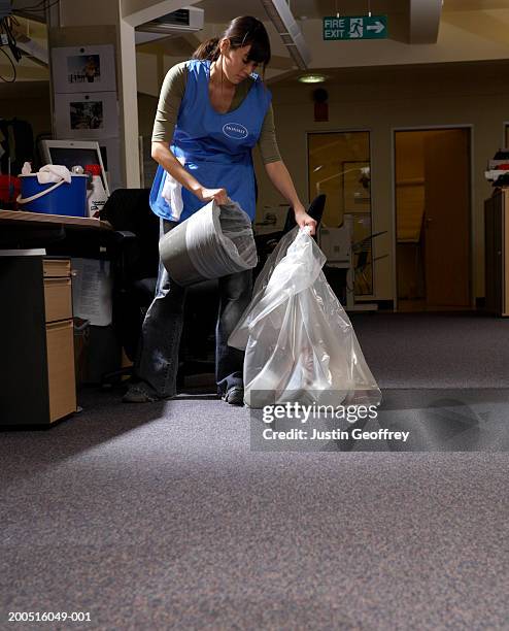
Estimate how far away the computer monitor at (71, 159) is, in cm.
349.0
